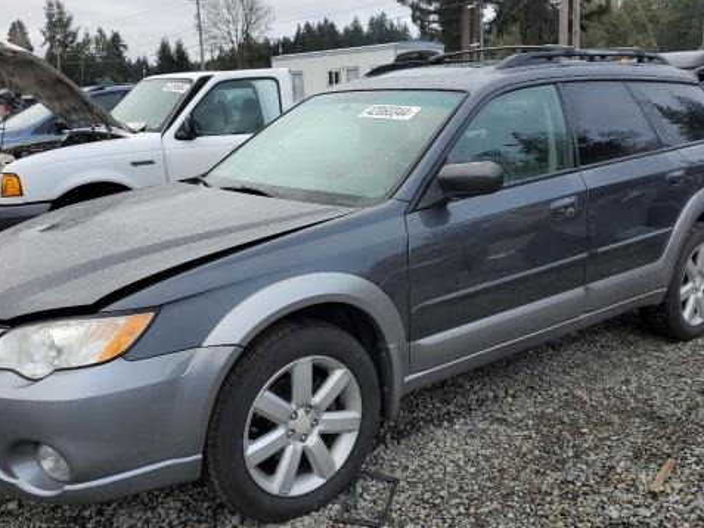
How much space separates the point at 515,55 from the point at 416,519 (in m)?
2.37

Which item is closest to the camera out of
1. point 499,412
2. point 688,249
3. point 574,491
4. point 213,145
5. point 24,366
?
point 24,366

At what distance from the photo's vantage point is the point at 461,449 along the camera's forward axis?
320 centimetres

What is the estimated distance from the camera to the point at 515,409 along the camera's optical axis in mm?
3570

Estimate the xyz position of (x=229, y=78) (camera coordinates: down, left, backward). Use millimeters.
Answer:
(-1731, 1144, -6831)

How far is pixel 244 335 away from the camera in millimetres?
2398

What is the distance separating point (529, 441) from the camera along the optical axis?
3255 millimetres

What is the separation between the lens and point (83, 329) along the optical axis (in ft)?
7.45

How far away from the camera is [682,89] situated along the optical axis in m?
4.48

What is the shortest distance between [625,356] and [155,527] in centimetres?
283

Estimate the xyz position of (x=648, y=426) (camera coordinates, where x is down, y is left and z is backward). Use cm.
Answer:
(76, -138, -339)

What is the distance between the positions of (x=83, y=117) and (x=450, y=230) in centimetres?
453

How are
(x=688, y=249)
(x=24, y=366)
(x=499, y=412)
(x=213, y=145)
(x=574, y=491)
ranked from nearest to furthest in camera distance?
(x=24, y=366) → (x=574, y=491) → (x=499, y=412) → (x=688, y=249) → (x=213, y=145)

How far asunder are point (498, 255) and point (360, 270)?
0.76 meters

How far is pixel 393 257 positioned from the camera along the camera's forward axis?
2.84m

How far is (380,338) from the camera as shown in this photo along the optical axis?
113 inches

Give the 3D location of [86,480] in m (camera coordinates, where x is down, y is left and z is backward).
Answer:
(0.67, 0.82, -2.26)

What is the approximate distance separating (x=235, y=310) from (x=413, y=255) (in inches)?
32.3

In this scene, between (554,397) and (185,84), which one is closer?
(554,397)

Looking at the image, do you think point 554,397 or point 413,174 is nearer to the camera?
point 413,174

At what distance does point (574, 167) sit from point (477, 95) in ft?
2.28

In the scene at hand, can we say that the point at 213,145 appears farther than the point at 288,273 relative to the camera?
Yes

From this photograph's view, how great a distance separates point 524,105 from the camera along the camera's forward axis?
3523 mm
